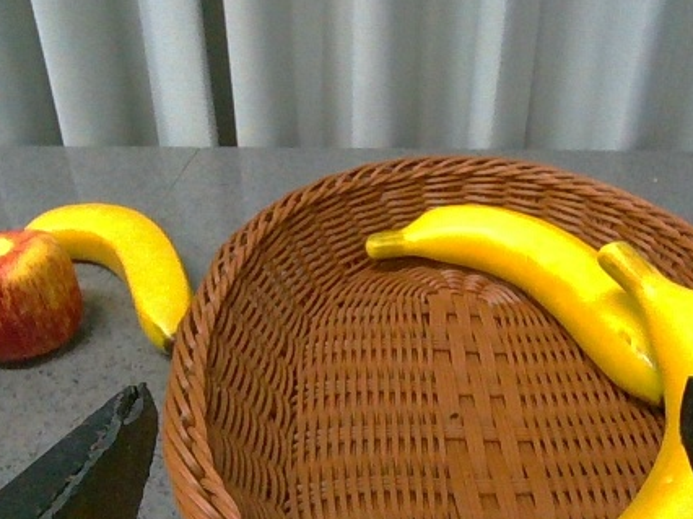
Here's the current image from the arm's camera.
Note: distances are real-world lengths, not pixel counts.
- Between the spot at pixel <671, 495> and the spot at pixel <392, 181>, what's the distance?
- 246 mm.
- Give me the range from the camera to the spot at pixel <166, 497>.
- 273 mm.
- Work out which of the spot at pixel <511, 366> and the spot at pixel <392, 181> is closer to the camera.
- The spot at pixel <511, 366>.
- How far away from the viewer does the spot at pixel <462, 392> sit?
- 311 mm.
- Give me the range from the camera to the spot at pixel <671, 495>.
- 205 mm.
